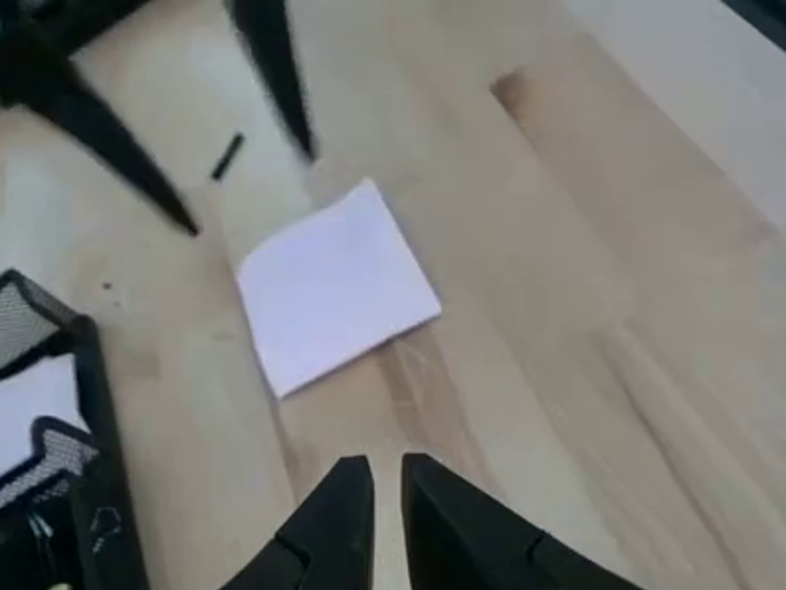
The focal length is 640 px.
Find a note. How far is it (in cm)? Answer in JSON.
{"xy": [335, 288], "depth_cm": 26.7}
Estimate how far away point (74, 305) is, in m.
0.333
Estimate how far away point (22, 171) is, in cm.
41.5
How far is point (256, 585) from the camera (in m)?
0.063
